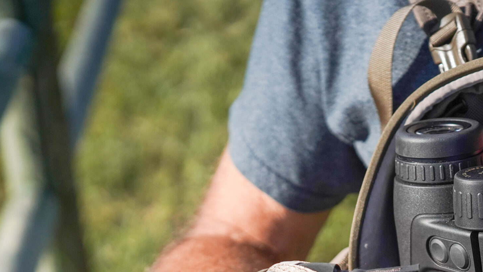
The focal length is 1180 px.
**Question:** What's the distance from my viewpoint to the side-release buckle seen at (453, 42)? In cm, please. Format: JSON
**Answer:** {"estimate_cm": 70.1}

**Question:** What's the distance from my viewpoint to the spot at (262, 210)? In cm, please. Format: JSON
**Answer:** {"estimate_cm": 84.3}

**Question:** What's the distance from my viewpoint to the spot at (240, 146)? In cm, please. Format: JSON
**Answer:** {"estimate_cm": 83.6}

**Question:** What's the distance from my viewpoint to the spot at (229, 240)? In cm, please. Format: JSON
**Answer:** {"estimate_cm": 84.3}

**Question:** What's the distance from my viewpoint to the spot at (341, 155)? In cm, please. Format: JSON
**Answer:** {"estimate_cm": 81.1}

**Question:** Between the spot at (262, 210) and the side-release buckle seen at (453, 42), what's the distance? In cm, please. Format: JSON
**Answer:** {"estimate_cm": 21.5}

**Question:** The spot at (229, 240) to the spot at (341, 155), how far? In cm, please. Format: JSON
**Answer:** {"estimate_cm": 10.5}

